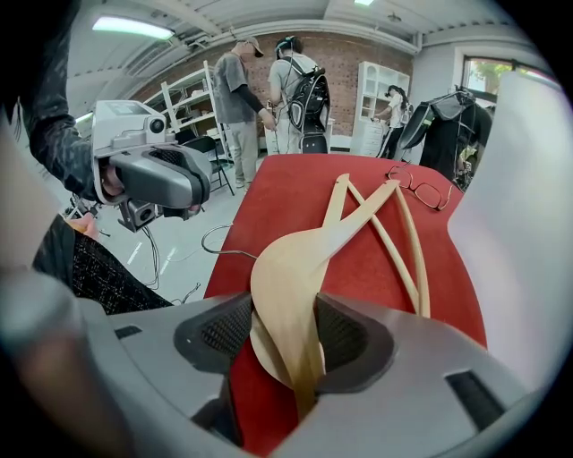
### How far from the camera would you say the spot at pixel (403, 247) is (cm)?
approx. 13.3 cm

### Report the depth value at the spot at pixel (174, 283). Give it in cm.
approx. 95.2 cm

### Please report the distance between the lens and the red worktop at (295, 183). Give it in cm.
approx. 24.4 cm

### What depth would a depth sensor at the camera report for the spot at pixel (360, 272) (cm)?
approx. 12.3 cm

